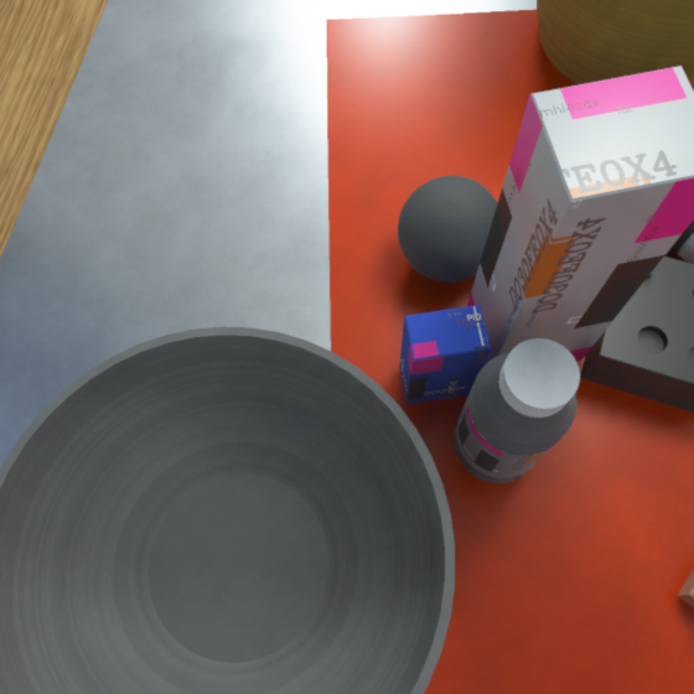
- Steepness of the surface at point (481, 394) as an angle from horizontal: 66 degrees
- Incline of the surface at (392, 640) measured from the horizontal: 49 degrees
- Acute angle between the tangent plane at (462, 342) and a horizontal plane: 0 degrees
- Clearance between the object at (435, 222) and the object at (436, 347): 0.04 m
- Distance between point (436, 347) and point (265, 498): 0.13 m
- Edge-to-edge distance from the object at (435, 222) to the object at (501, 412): 0.07 m
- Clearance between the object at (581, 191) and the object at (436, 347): 0.01 m
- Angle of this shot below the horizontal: 69 degrees
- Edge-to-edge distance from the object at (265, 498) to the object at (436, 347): 0.02 m
